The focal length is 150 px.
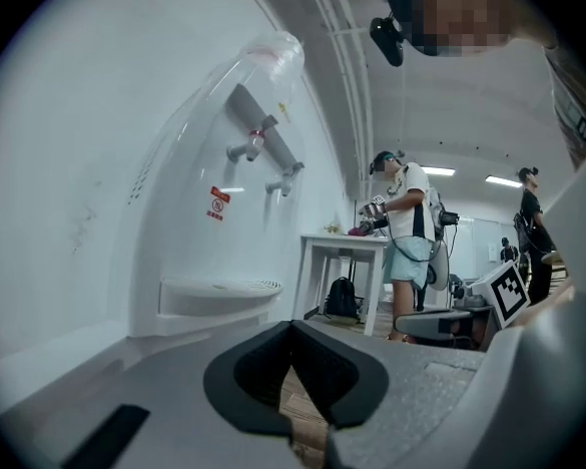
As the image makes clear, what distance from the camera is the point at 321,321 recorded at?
1.40 m

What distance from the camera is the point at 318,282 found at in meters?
1.61

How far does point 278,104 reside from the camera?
267 mm

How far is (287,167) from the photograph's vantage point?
35.8 cm

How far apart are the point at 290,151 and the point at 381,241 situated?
855mm

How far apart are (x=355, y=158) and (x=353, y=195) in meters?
1.27

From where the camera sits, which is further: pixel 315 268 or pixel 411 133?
pixel 411 133

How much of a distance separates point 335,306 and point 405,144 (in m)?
3.99

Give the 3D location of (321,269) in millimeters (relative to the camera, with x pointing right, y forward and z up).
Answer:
(323, 1686, -396)

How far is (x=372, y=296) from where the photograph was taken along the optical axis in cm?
86.4

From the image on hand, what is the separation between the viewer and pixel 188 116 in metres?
0.12

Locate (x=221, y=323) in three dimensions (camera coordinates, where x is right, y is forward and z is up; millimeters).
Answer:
(-94, 169, -116)

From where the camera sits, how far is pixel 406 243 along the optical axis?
0.82 metres

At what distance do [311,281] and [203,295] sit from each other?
135.0 centimetres

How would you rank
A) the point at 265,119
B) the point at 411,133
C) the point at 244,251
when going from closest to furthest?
the point at 265,119 → the point at 244,251 → the point at 411,133

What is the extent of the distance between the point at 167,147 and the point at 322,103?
7.742 ft

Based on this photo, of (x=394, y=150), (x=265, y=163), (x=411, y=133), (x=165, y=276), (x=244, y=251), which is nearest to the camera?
(x=165, y=276)

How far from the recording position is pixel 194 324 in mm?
134

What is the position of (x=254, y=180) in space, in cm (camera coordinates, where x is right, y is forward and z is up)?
(-7.2, 27.6, 10.3)

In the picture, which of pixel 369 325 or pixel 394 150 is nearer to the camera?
pixel 369 325

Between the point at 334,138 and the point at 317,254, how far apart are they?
6.610ft

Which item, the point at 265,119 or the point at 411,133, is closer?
the point at 265,119

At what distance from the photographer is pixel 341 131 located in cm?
259.7
